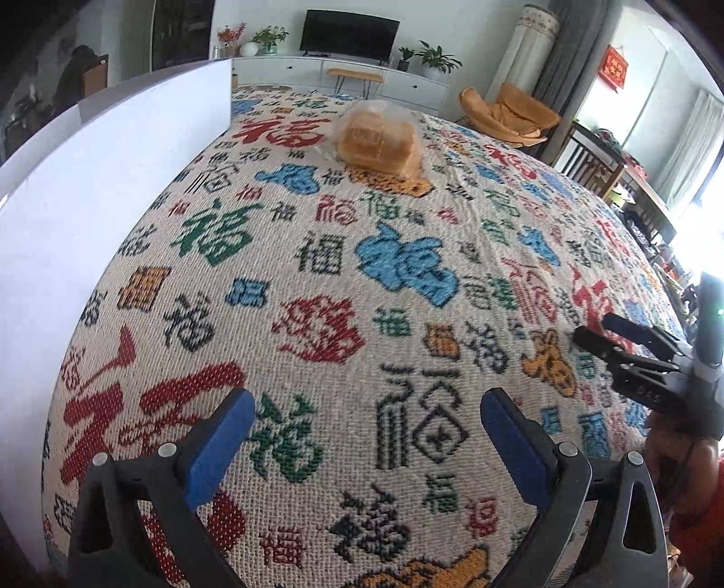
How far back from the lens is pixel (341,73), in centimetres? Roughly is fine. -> Close to 176 centimetres.
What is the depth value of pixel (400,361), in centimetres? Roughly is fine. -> It's 15 centimetres away.
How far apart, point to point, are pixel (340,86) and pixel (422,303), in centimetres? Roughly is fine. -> My estimate is 271 centimetres.
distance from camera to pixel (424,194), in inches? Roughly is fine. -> Its depth is about 10 inches.
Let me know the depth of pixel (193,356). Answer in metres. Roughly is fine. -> Somewhere near 0.12 metres.
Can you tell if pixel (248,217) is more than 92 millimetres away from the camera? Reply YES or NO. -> YES
